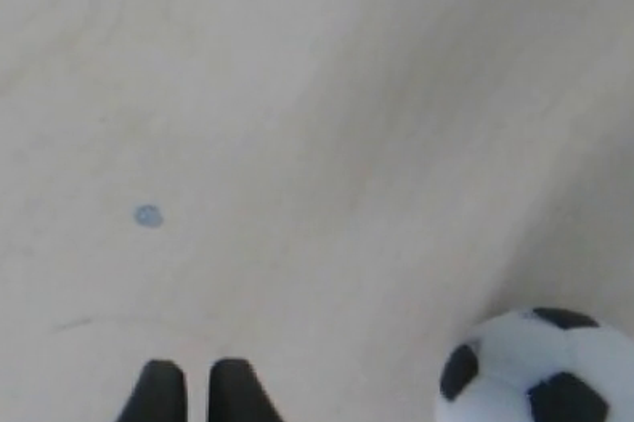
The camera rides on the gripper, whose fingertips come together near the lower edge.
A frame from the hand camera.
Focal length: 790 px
Question: How far apart sideways are the gripper tips and the ball @ x=556, y=413, and in what direction?
A. 2.0 inches left B. 2.0 inches right
Answer: B.

